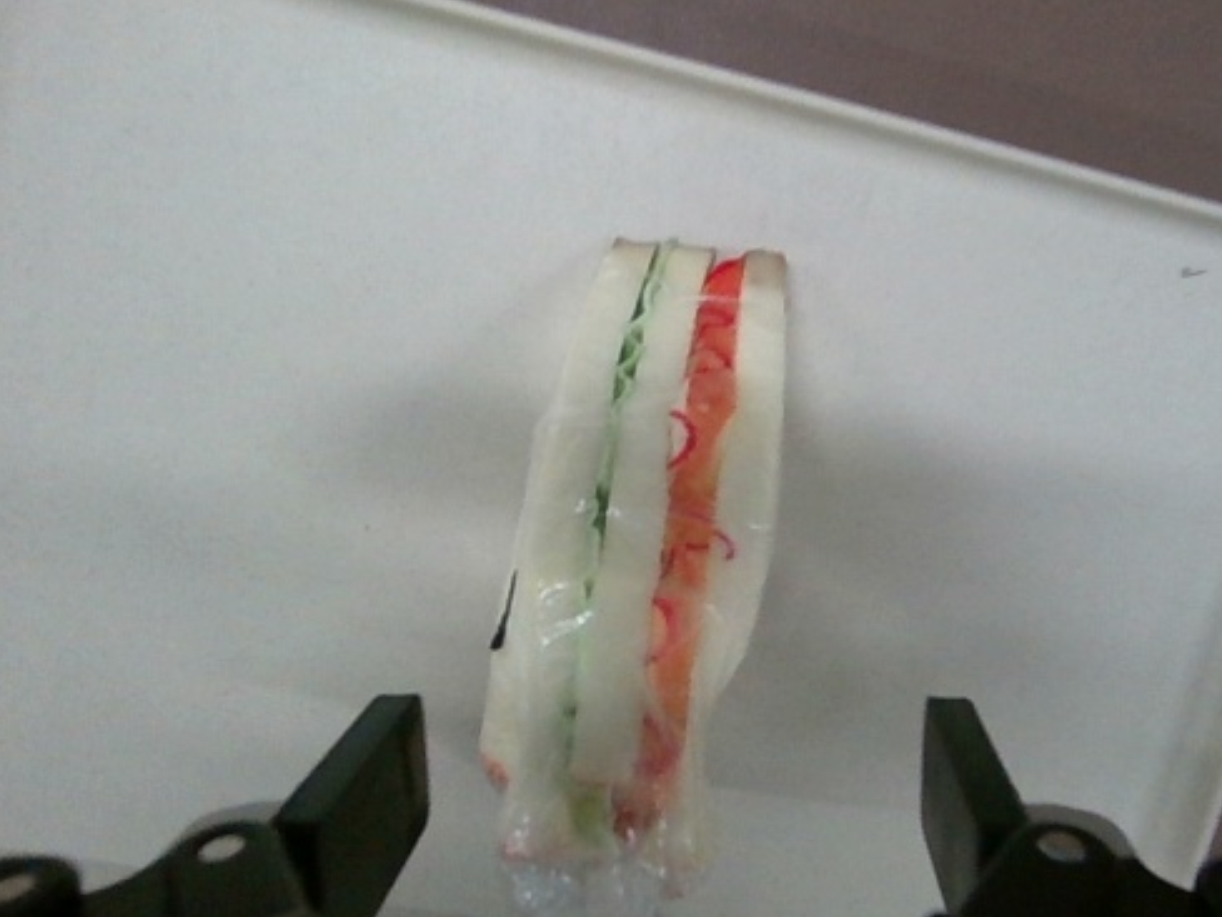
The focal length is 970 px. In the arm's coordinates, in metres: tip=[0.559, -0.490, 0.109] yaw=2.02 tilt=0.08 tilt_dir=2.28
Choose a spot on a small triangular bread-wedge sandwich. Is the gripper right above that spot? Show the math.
Small triangular bread-wedge sandwich: pixel (634, 600)
Going straight down, the gripper lands at: (679, 678)
Gap right in the image ≈ -0.008 m
Gap up in the image ≈ 0.012 m
Image right, in the arm's axes = (cos(yaw), sin(yaw)) = (cos(2.02), sin(2.02)) = (-0.434, 0.901)
Image up, in the arm's axes = (-sin(yaw), cos(yaw)) = (-0.901, -0.434)
Move = gap right * image right + gap up * image up = -0.008 * (-0.434, 0.901) + 0.012 * (-0.901, -0.434) = (-0.007, -0.012) m
Goal = tip + move = (0.559, -0.490) + (-0.007, -0.012) = (0.552, -0.502) m
Length of the move = sqrt((-0.007)^2 + (-0.012)^2) = 0.014 m
Lined up (within 0.02 m)? 0.014 < 0.02, so yes
